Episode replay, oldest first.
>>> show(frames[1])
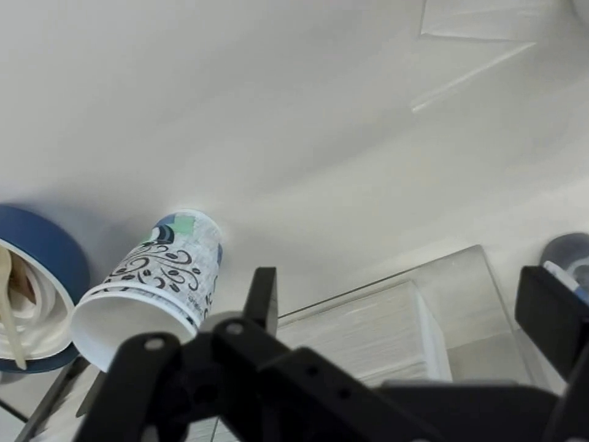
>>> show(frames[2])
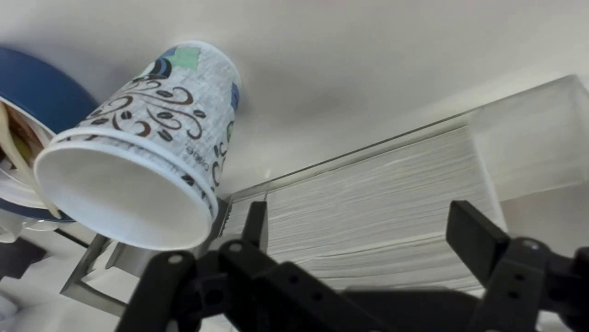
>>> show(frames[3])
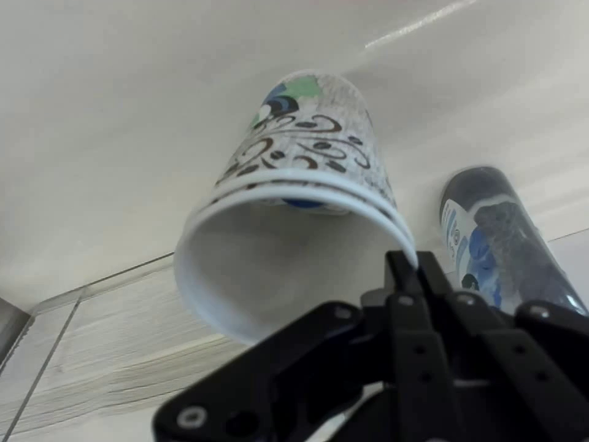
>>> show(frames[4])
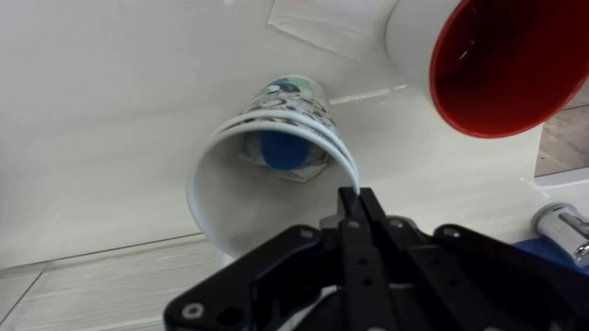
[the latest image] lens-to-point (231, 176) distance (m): 0.222
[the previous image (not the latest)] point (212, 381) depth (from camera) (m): 0.096
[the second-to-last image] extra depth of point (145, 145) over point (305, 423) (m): 0.197
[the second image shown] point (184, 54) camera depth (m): 0.211
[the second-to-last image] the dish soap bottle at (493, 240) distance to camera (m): 0.251
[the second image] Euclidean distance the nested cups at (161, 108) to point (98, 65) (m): 0.138
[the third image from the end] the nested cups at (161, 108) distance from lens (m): 0.169
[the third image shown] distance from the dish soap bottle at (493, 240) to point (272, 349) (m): 0.190
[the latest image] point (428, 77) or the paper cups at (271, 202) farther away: paper cups at (271, 202)
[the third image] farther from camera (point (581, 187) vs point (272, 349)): point (581, 187)
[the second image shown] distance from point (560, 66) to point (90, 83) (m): 0.342
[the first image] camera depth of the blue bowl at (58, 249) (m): 0.388
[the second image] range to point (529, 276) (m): 0.091
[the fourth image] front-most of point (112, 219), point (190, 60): point (190, 60)
